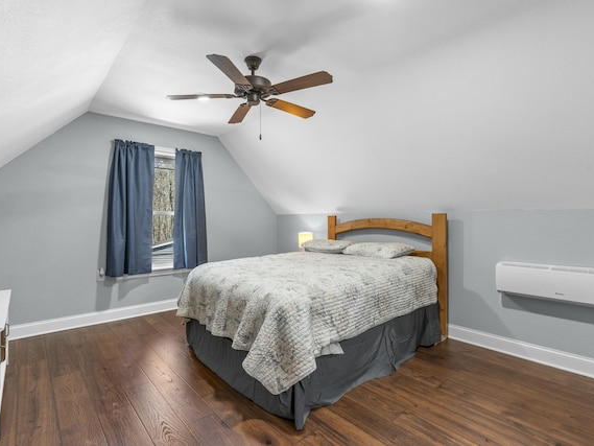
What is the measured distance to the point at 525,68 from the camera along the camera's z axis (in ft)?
6.87

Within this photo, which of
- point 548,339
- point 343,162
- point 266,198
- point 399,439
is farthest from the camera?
point 266,198

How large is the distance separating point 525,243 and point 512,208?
34cm

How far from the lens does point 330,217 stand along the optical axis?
4493mm

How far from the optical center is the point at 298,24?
202 cm

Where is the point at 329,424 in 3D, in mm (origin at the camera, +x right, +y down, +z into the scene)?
(193, 1218, 1884)

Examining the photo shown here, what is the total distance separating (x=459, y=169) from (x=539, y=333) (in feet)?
5.20

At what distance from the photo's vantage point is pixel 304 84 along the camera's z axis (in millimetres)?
2133

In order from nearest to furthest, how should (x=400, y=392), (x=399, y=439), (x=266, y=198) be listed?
(x=399, y=439)
(x=400, y=392)
(x=266, y=198)

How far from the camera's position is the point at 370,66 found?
99.9 inches

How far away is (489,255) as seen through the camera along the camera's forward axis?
307cm

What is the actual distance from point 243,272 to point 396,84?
2032 millimetres

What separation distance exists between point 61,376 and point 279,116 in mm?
3199

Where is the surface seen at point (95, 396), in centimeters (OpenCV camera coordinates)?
(-143, 123, 216)

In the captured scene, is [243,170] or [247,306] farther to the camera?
[243,170]

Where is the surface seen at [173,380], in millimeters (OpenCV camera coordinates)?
(-960, 1226, 2388)

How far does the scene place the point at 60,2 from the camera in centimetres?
117

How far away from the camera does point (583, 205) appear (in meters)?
2.57

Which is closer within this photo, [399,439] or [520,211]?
[399,439]

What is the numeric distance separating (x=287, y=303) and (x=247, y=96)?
5.08 feet

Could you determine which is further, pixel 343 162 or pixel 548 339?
pixel 343 162

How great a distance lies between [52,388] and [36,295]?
1.51m

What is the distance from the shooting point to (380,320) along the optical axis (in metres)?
2.46
